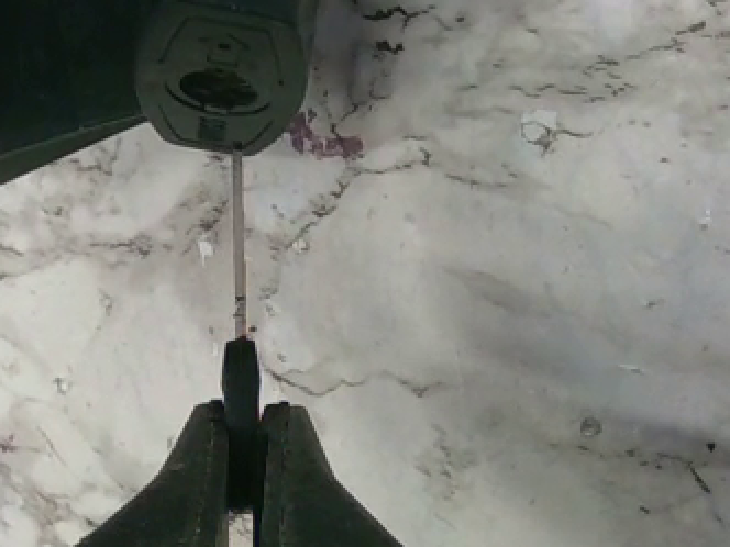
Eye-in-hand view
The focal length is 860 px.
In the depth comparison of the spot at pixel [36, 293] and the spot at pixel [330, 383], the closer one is the spot at pixel [330, 383].
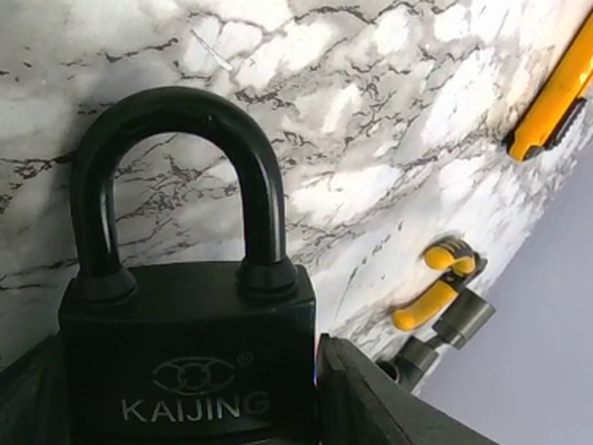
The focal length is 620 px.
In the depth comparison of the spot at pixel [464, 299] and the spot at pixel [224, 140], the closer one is the spot at pixel [224, 140].
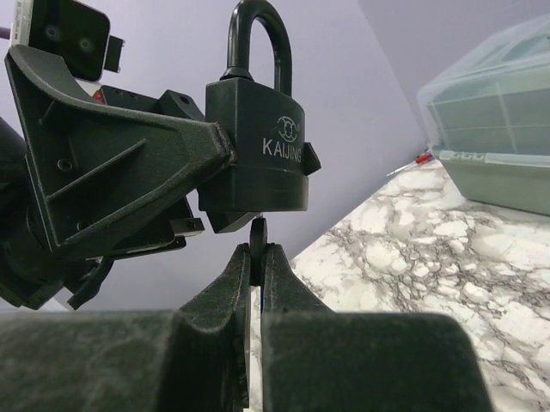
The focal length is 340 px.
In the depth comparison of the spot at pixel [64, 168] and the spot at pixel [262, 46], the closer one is the spot at pixel [64, 168].
